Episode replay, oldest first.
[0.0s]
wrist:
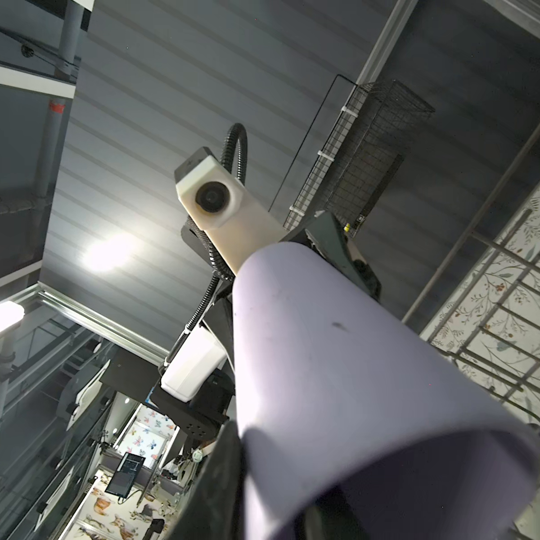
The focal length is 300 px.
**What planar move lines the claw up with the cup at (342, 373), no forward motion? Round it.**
right: 2 centimetres; up: 3 centimetres

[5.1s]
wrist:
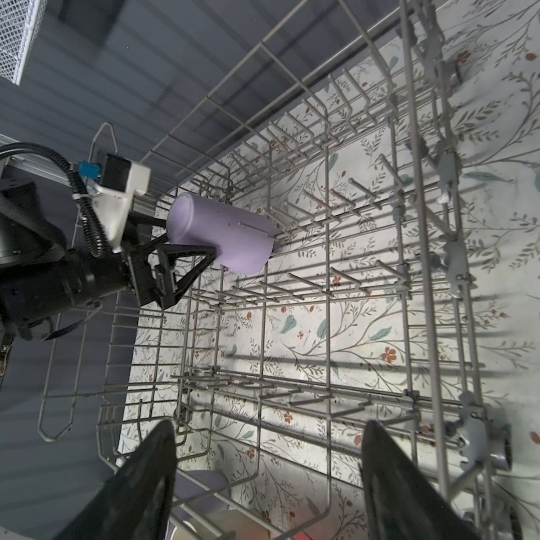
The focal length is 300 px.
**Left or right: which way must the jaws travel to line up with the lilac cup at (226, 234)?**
left

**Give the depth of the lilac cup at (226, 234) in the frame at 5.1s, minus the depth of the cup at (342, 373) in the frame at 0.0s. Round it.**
30 centimetres

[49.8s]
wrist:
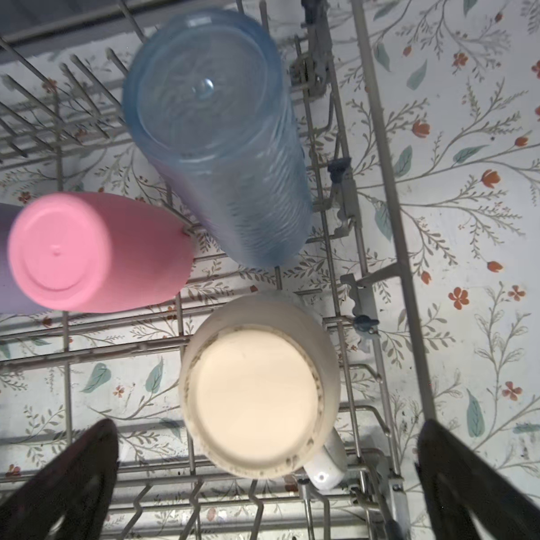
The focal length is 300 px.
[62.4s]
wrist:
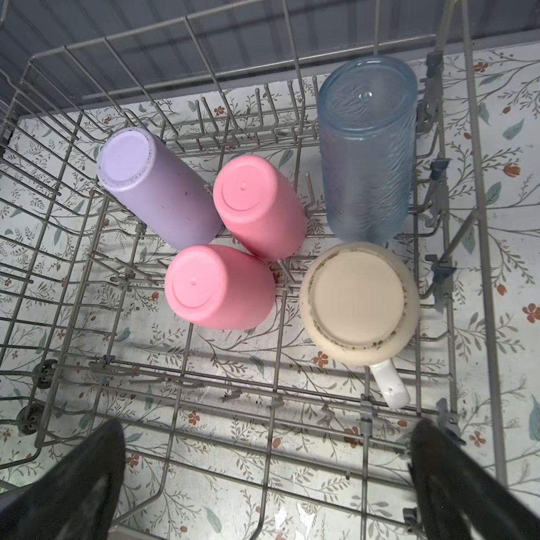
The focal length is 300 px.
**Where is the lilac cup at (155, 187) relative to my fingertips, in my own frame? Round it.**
left: 10 centimetres; up: 2 centimetres; forward: 21 centimetres

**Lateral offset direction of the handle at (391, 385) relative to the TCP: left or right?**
right

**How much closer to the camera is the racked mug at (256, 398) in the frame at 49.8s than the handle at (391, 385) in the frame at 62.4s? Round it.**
8 centimetres

